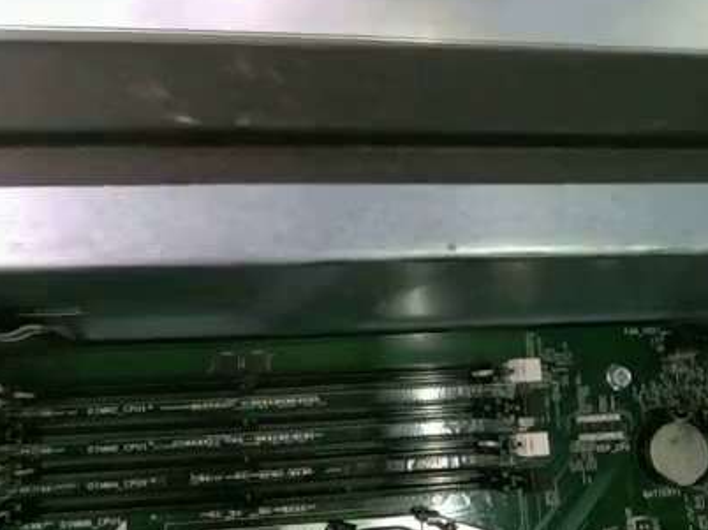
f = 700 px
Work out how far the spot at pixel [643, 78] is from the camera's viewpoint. ~2.6 inches
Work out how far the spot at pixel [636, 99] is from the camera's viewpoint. ~2.6 inches
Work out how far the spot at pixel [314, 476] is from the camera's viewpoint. ~7.8 inches
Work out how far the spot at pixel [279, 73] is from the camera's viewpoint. ~2.3 inches
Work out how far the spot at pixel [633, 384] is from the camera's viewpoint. ~9.2 inches
